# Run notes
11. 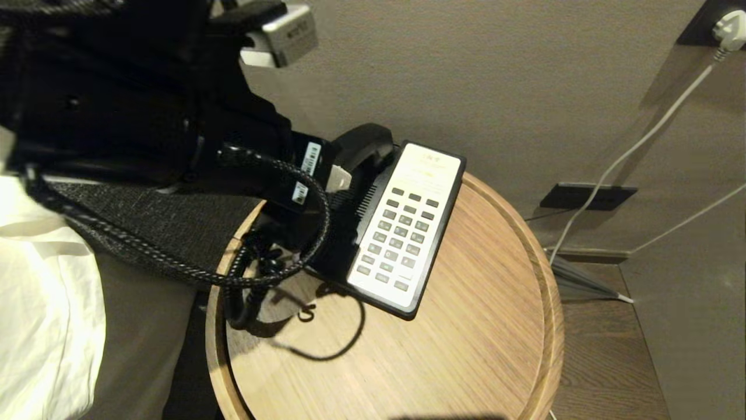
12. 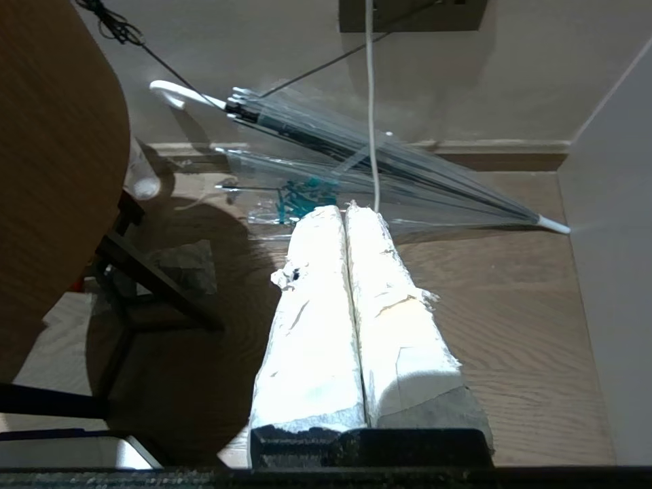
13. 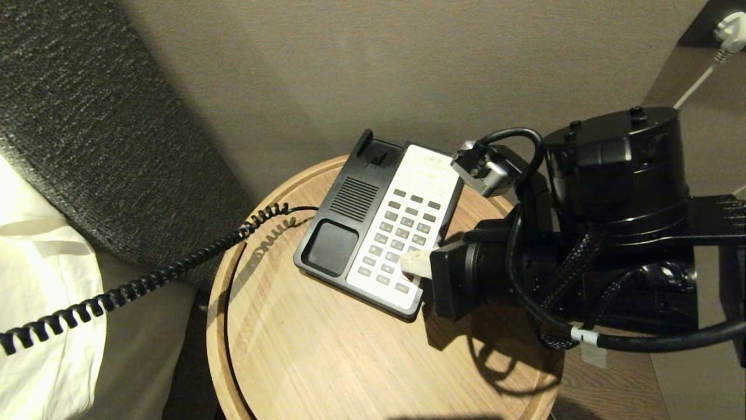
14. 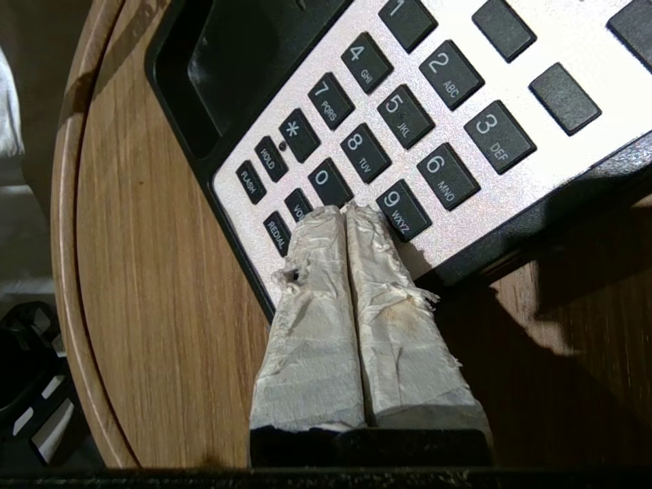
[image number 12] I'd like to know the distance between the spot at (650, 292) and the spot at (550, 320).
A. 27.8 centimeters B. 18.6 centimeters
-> B
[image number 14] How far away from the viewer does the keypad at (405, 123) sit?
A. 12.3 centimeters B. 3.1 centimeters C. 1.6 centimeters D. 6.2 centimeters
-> A
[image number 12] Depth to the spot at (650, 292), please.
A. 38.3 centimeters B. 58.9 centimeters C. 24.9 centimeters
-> B
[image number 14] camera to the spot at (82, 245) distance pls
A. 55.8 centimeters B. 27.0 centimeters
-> B
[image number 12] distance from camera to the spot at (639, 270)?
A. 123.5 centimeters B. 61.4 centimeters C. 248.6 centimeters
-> B
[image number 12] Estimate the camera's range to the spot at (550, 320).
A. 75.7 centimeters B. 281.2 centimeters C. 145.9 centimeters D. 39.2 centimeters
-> A
